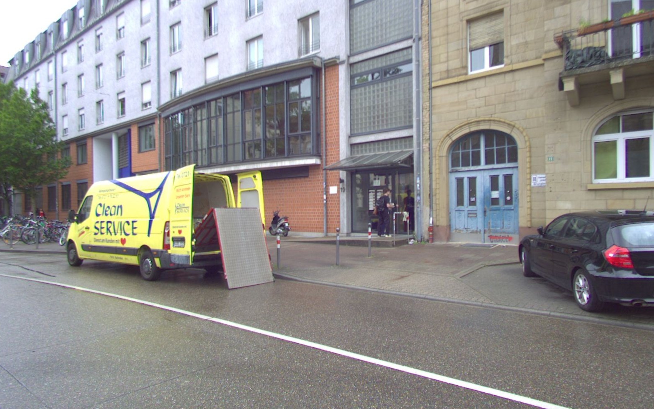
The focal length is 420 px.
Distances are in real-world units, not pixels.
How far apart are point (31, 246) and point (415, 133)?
674 inches

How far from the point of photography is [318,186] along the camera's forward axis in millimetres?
17902

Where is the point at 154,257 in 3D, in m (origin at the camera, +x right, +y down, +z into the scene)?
(-3.83, 1.15, 9.15)

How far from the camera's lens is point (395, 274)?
925cm

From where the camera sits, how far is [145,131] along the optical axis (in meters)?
28.5

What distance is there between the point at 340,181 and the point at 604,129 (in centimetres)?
903

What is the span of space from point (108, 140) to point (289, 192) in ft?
73.6

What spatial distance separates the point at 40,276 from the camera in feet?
33.5

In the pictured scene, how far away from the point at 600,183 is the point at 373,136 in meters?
7.90

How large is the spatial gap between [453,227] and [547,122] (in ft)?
14.3

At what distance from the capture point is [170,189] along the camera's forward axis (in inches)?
356

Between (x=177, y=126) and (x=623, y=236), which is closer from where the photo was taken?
(x=623, y=236)

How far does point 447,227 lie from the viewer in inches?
564

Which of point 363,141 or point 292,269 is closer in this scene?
point 292,269

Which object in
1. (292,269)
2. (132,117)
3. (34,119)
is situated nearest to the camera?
(292,269)

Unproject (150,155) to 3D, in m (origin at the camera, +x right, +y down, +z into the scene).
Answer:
(-11.59, -3.11, 27.11)

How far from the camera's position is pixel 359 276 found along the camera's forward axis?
9.30m

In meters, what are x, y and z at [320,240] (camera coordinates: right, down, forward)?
(-0.26, 1.37, 16.34)

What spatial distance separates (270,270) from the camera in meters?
9.15

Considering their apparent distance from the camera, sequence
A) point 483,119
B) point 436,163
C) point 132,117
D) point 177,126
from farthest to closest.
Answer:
point 132,117 → point 177,126 → point 436,163 → point 483,119

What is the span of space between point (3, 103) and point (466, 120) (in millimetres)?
32759

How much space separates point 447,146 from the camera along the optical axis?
14.3 meters
